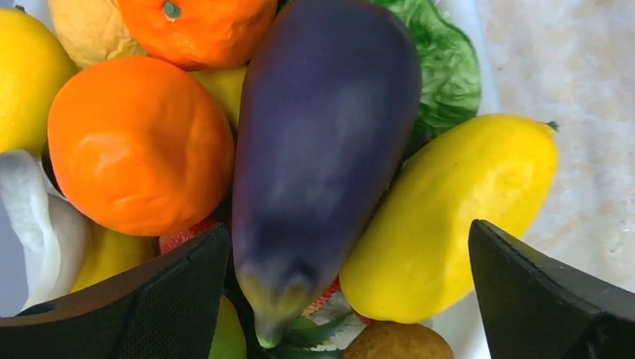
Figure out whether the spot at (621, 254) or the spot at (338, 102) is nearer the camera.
The spot at (338, 102)

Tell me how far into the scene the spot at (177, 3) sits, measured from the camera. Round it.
Roughly 19 centimetres

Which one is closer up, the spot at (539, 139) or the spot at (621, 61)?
The spot at (539, 139)

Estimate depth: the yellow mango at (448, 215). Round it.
Roughly 17 centimetres

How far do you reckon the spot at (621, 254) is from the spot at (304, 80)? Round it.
Roughly 32 centimetres

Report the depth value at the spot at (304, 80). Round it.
Roughly 16 centimetres

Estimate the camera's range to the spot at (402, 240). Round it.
Roughly 18 centimetres

